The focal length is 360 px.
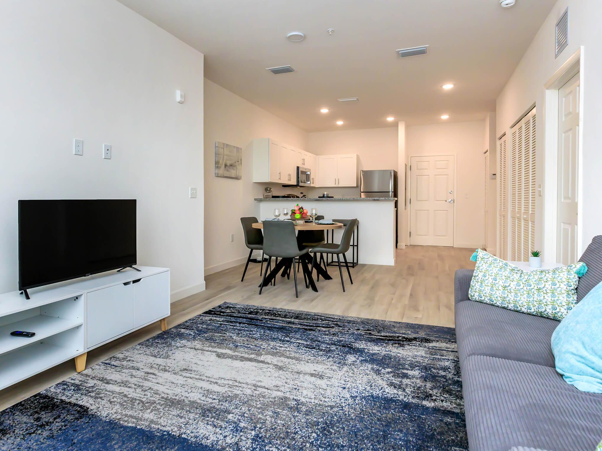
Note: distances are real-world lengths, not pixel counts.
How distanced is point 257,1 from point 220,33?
709mm

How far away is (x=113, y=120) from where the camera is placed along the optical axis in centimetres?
287

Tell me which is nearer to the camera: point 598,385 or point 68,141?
point 598,385

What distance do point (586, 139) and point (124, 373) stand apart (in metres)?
3.21

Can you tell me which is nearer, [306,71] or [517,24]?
[517,24]

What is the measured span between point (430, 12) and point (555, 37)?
102 centimetres

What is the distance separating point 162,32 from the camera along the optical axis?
3.35 meters

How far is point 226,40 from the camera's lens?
3.59 metres

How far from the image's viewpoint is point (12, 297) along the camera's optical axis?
6.56 feet

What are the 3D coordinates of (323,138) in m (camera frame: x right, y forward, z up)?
(0.54, 8.56, 2.09)

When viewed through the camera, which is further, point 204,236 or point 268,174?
point 268,174

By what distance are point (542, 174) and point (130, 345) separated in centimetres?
377

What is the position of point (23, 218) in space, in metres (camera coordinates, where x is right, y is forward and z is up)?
(-1.56, 1.99, 0.04)

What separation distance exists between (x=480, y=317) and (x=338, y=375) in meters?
0.83

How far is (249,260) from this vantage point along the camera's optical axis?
4.55 m

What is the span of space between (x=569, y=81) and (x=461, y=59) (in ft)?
4.99

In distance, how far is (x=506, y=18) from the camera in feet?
10.4

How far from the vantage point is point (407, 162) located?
801 centimetres

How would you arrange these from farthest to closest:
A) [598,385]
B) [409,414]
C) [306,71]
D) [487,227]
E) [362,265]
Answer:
[487,227] > [362,265] > [306,71] > [409,414] > [598,385]

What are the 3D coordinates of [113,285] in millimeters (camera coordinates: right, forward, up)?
(-1213, 2293, -385)

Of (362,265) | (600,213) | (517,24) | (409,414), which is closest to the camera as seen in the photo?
(409,414)

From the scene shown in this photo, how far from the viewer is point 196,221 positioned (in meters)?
3.89

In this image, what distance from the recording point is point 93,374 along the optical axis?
2.07 m
